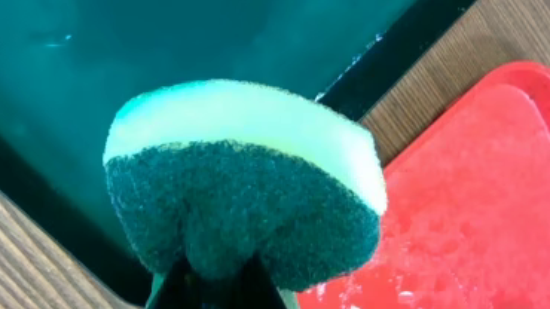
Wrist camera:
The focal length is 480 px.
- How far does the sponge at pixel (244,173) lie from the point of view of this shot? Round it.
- 3 in
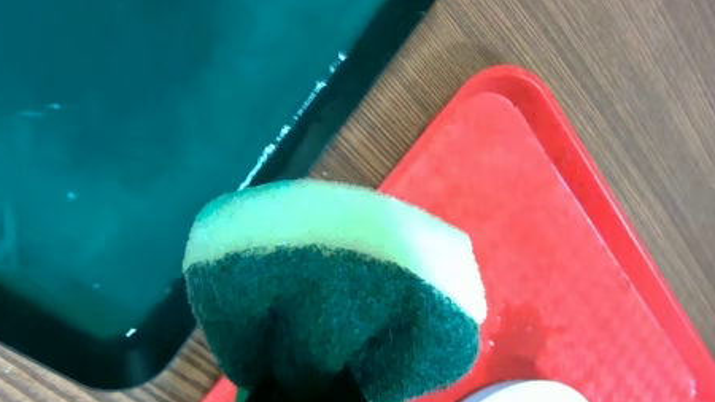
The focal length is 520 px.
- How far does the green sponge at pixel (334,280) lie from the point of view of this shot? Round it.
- 3 in
